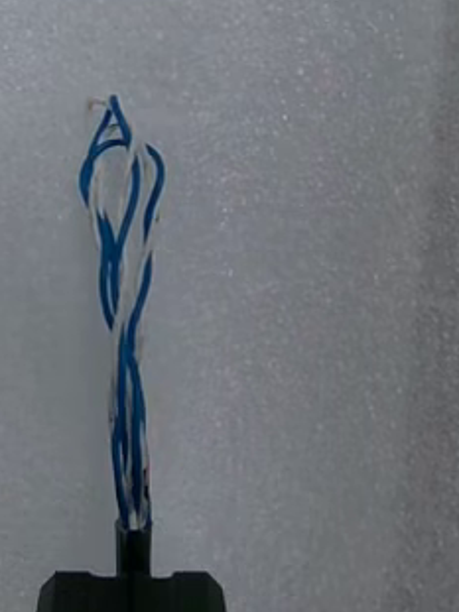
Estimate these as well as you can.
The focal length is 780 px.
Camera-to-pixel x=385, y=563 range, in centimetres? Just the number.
14.4
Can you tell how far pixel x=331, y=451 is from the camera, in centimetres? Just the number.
13.7
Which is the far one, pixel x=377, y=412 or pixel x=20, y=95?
pixel x=377, y=412
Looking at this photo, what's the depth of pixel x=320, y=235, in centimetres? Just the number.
12.7
